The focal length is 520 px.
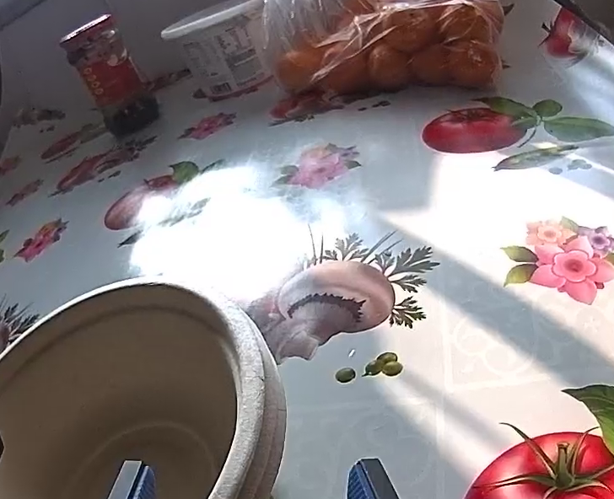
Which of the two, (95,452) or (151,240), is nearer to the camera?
(95,452)

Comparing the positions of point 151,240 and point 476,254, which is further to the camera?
point 151,240

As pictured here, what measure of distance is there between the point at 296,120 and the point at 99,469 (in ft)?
1.041

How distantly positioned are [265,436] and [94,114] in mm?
722

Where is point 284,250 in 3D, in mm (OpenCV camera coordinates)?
(-12, 1, 277)

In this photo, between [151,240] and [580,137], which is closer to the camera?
[580,137]

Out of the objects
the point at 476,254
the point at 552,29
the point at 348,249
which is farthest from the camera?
the point at 552,29

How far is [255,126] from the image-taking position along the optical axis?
0.439 meters

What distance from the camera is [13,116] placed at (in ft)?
2.415

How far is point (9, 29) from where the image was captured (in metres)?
0.645

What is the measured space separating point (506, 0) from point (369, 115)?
249 millimetres

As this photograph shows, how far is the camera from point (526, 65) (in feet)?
1.261

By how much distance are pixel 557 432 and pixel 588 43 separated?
1.074 ft

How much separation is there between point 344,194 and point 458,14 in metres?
0.184

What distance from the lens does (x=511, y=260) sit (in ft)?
0.720

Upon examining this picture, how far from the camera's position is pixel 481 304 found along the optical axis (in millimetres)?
206

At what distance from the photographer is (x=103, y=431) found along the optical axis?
178 millimetres

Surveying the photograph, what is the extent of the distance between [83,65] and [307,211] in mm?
363

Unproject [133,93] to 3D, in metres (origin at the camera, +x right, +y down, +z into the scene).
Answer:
(-0.186, -0.180, 0.539)

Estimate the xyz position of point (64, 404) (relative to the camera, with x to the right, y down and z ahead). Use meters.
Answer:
(-0.093, 0.058, 0.177)

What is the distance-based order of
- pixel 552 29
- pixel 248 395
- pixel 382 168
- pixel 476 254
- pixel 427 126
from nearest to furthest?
pixel 248 395 → pixel 476 254 → pixel 382 168 → pixel 427 126 → pixel 552 29

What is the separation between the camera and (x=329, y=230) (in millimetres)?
279

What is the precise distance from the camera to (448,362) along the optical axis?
188 mm
